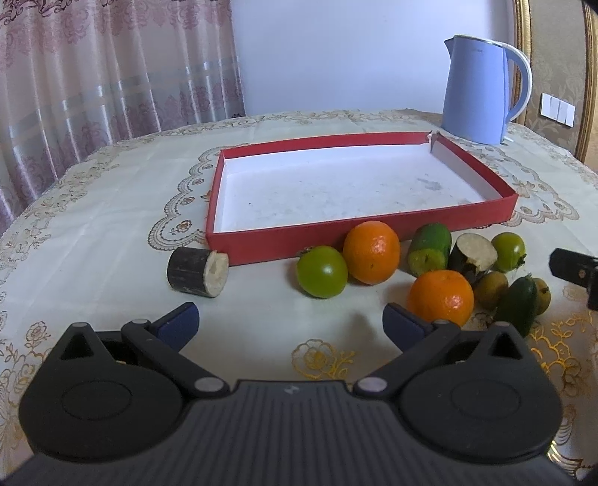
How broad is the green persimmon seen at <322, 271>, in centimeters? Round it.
3 centimeters
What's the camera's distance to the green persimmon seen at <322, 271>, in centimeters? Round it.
18 centimeters
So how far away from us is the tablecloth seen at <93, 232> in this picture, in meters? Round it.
0.28 meters
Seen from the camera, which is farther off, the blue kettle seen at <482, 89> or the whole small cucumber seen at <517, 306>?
the blue kettle
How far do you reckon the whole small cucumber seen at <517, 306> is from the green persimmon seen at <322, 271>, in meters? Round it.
0.13 meters
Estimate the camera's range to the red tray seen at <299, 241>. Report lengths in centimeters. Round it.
21 centimeters
